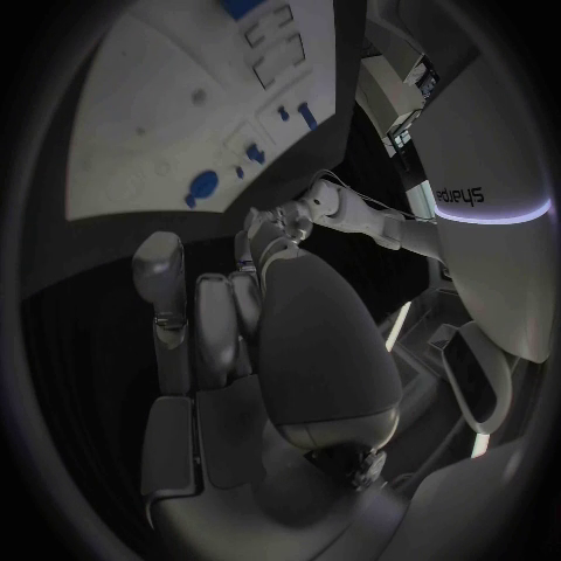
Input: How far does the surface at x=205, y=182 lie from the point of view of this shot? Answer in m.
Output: Its depth is about 0.268 m.
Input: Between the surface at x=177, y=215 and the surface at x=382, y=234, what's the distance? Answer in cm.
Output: They're about 64.6 cm apart.
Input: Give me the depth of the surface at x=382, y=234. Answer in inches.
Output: Maybe 19.2 in.
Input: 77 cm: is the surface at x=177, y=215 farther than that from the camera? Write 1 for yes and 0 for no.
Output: 0
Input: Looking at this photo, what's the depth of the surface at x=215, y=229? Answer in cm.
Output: It's about 53.5 cm away.
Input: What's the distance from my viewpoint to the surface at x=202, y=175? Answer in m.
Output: 0.255 m from the camera.
